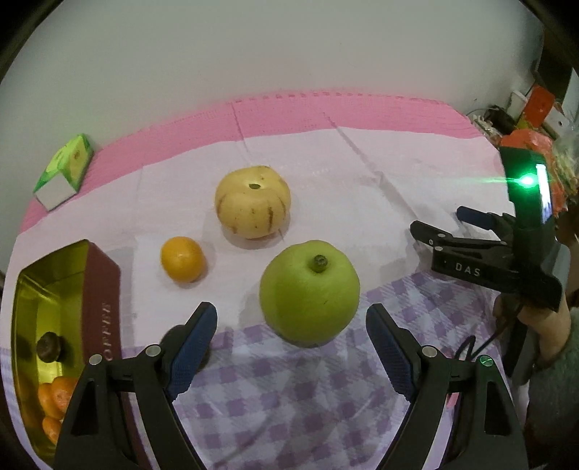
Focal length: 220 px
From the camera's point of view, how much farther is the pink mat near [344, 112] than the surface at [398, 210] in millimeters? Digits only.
116
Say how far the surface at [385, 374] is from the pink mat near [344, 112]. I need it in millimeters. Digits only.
393
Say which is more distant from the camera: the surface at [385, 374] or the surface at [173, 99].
surface at [173, 99]
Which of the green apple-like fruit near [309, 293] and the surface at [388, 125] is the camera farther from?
surface at [388, 125]
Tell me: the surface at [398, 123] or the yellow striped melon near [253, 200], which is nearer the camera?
yellow striped melon near [253, 200]
